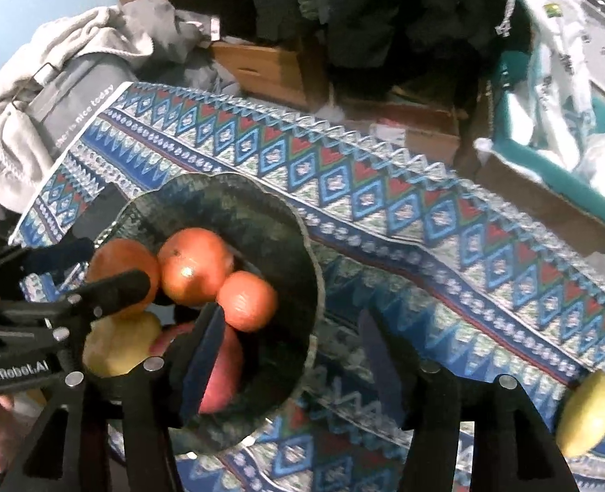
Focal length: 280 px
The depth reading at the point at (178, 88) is 34.9 centimetres.
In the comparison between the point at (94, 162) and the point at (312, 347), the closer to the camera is the point at (312, 347).
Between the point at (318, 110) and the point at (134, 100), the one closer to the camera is the point at (134, 100).
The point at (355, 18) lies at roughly 31.3 centimetres from the camera.
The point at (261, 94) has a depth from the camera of 79.3 centimetres.
